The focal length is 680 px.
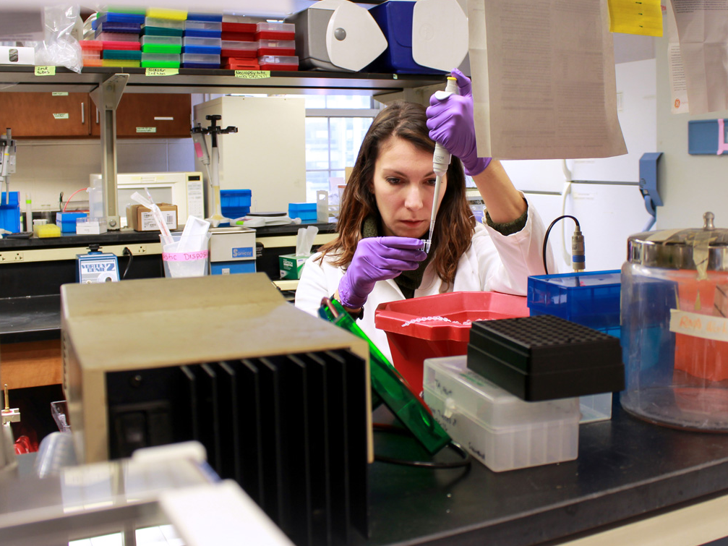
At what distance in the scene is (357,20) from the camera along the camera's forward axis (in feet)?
10.3

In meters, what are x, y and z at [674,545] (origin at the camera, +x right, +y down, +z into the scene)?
(0.38, 0.33, 0.81)

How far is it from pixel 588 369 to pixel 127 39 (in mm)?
2845

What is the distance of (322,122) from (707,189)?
4113 mm

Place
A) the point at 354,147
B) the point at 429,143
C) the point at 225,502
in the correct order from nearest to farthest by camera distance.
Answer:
the point at 225,502 → the point at 429,143 → the point at 354,147

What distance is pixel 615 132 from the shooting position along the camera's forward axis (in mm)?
1145

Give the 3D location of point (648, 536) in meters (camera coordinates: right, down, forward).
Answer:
(0.33, 0.31, 0.79)

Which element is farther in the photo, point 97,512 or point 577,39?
point 577,39

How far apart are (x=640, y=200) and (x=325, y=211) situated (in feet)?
5.54

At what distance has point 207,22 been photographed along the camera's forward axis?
10.4 ft

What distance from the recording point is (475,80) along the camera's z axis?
3.32ft

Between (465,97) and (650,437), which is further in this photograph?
(465,97)

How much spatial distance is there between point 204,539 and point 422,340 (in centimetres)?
80

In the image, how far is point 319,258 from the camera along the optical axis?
7.12ft

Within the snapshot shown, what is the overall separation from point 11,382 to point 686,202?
300 cm

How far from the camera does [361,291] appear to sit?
1864 millimetres

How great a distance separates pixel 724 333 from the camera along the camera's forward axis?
2.88 ft

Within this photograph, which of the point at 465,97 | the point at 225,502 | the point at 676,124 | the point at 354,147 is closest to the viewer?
the point at 225,502

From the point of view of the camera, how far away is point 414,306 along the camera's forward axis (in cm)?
128

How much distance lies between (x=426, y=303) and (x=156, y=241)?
7.28 ft

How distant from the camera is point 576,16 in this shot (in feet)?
3.54

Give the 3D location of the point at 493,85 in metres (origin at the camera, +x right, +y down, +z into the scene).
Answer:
(0.19, -0.28, 1.01)

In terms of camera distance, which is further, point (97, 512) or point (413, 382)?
point (413, 382)
